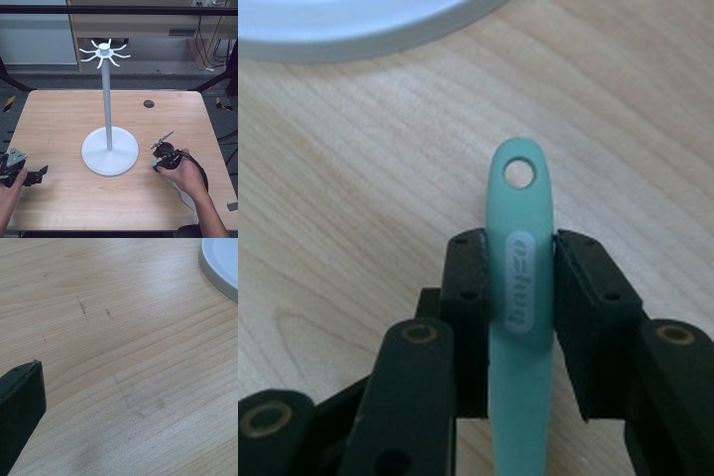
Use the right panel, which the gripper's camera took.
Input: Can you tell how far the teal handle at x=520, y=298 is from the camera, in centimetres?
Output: 9.7 cm.
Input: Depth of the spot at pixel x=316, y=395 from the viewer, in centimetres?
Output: 12.9 cm.
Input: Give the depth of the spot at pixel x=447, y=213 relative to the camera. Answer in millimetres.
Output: 131 mm.
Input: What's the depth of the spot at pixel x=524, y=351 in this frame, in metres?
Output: 0.097 m.
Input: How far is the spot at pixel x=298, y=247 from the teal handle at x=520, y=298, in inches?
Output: 2.9 in.
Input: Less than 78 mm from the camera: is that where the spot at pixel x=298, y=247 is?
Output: No.
